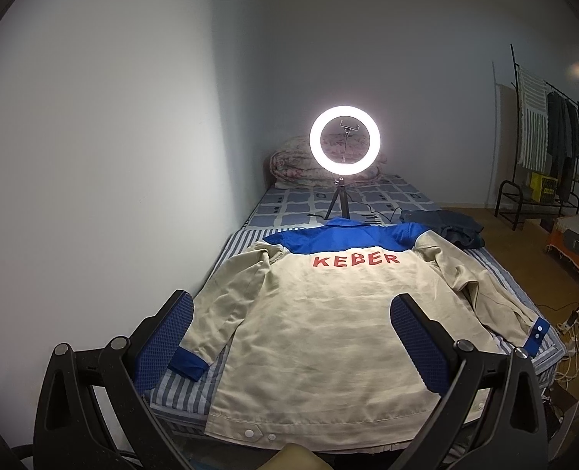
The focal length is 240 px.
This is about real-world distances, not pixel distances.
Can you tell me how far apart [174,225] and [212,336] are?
28.4 centimetres

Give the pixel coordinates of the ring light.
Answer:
(345, 140)

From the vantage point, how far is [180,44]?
1.496 ft

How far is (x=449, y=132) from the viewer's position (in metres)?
1.684

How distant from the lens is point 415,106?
1.629 m

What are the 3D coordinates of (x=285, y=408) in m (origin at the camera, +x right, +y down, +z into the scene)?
(-0.007, 0.294, 0.323)

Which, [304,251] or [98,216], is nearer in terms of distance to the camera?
[98,216]

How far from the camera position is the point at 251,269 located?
616mm

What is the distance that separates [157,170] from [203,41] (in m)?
0.536

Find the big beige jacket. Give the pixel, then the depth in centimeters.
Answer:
[320,330], 48.2 centimeters

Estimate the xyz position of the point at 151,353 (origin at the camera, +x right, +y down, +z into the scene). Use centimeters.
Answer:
(-5.2, 4.6, 7.1)

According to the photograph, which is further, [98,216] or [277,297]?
[277,297]

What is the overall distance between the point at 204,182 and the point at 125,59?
463 millimetres

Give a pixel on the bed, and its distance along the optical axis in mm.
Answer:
(181, 391), 339 mm

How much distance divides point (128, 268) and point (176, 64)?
533 mm

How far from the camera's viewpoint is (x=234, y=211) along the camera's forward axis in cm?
96.3

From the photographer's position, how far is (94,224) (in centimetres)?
29.3

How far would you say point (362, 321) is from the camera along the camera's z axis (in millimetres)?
481

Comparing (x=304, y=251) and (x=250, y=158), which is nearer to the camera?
(x=304, y=251)

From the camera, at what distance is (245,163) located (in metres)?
1.108
